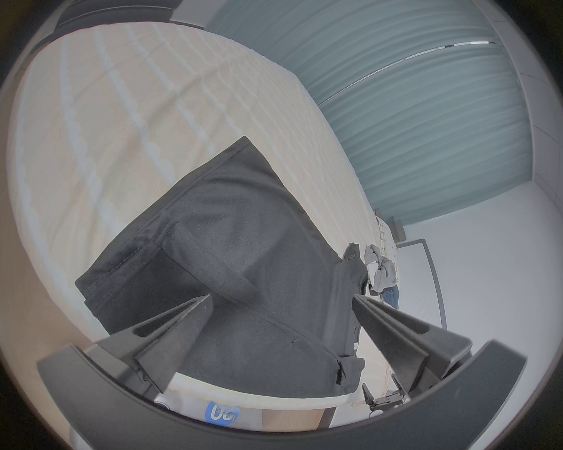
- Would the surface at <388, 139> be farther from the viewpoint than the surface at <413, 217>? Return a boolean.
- False
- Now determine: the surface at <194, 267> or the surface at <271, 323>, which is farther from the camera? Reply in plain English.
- Of the surface at <194, 267> and the surface at <271, 323>, the one sitting further away is the surface at <271, 323>.
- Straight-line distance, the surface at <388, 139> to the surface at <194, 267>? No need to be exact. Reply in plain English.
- The straight-line distance between the surface at <388, 139> and the surface at <194, 267> is 1.70 metres.
